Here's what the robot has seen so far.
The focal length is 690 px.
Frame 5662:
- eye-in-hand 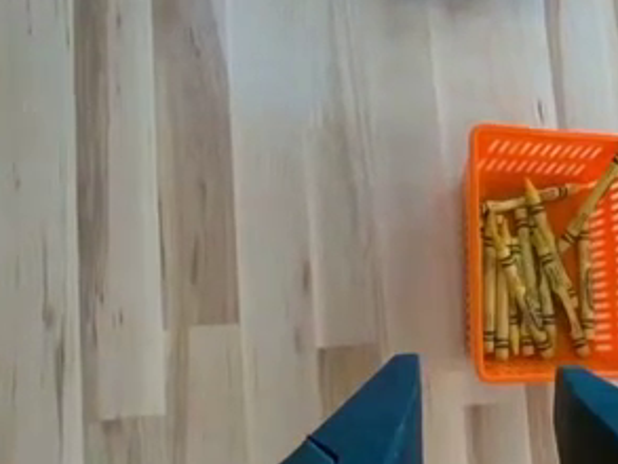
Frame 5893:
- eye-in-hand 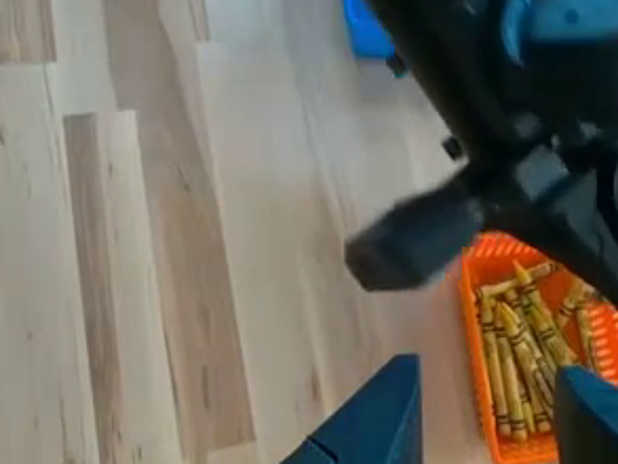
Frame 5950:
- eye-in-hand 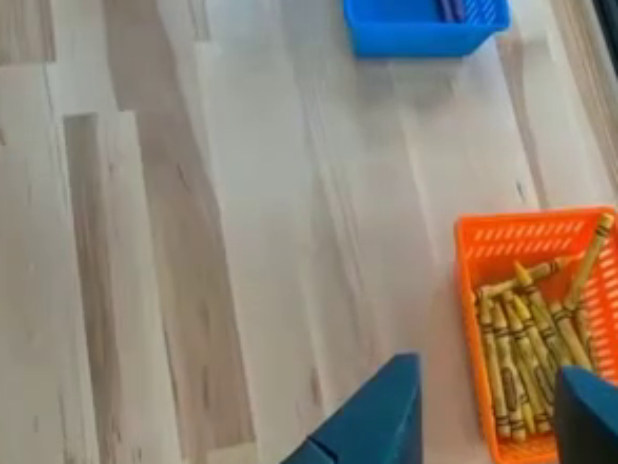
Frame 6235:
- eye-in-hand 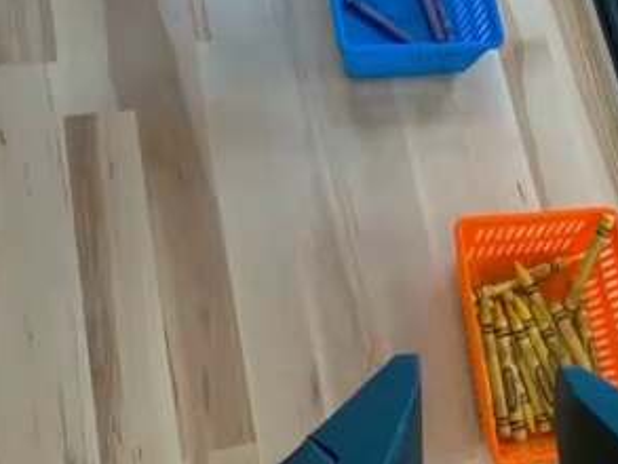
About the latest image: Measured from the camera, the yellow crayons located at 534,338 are 43.3 centimeters away.
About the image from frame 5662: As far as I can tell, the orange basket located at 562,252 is 43.4 centimeters from the camera.
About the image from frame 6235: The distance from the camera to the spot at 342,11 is 51.7 centimeters.
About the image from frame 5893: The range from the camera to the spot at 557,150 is 25.4 centimeters.
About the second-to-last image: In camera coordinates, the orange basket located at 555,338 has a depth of 43.3 centimeters.
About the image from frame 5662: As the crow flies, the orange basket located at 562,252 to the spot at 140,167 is 27.0 centimeters.
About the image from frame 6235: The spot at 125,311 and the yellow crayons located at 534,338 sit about 26.0 centimeters from each other.
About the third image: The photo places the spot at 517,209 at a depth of 48.1 centimeters.
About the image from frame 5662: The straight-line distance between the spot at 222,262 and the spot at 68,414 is 11.9 centimeters.
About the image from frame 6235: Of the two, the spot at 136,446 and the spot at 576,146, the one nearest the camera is the spot at 136,446.
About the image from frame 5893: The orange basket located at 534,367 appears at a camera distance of 42.9 centimeters.
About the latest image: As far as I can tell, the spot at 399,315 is 45.2 centimeters from the camera.
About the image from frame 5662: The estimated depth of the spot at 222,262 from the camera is 42.8 centimeters.
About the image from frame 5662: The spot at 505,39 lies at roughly 47.7 centimeters from the camera.
